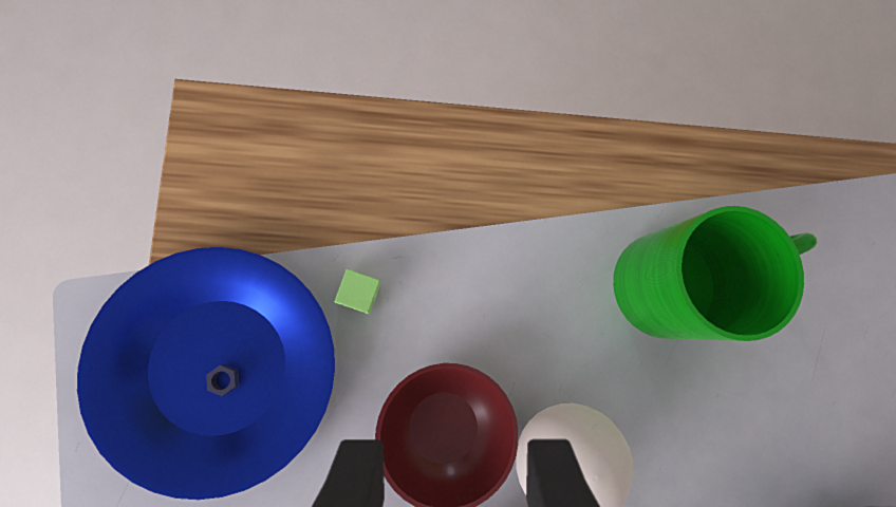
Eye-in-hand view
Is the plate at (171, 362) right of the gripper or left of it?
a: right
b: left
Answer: b
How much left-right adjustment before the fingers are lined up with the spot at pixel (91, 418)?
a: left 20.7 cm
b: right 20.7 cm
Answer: a
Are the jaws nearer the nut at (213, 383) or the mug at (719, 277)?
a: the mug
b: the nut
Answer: b
